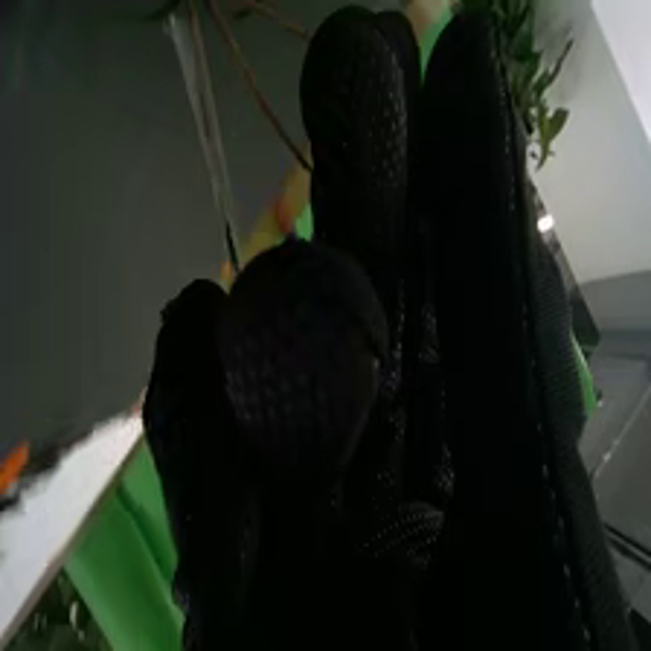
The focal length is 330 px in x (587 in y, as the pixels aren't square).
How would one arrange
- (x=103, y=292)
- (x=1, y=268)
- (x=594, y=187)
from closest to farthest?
(x=1, y=268)
(x=103, y=292)
(x=594, y=187)

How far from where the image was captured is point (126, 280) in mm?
194

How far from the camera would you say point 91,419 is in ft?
0.800

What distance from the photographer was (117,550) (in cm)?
132.6

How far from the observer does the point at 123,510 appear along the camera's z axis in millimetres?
1370

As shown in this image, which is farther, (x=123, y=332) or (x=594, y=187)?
(x=594, y=187)

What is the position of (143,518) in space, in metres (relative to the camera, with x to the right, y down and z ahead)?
(-0.784, 0.466, 1.382)

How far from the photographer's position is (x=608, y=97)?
249.8 centimetres

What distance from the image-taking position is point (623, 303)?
10.202 ft

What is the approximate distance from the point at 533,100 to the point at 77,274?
10.498ft

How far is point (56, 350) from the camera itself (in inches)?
6.85

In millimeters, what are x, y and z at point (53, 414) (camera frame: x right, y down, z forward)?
(-168, 31, 199)

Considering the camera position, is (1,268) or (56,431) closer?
(1,268)

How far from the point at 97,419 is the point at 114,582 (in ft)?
4.469

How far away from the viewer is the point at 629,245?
2.856 metres

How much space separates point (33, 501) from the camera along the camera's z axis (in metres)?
0.234

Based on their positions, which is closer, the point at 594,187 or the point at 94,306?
the point at 94,306

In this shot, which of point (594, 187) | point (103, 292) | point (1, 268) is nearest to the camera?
point (1, 268)

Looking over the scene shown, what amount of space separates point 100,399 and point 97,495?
168 millimetres

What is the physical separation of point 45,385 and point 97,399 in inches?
2.26

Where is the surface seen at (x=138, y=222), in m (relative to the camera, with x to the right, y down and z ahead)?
(-0.104, -0.031, 0.177)

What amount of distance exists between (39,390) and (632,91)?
3451 millimetres

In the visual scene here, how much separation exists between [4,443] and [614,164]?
3.615 meters
